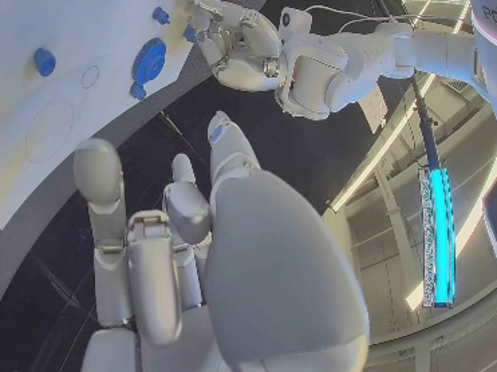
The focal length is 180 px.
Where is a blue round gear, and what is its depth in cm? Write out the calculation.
Location: (148, 59)
Opposite edges: (138, 84), (160, 39)
Apparent size = √((160 - 138)² + (84 - 39)²) = 50 px
Physical size ≈ 6.0 cm
Depth = focal length × physical size / apparent size = 180 × 6.0 / 50 = 21.6 cm
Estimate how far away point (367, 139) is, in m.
1.07
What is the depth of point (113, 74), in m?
0.17
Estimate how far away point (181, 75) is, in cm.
40.2
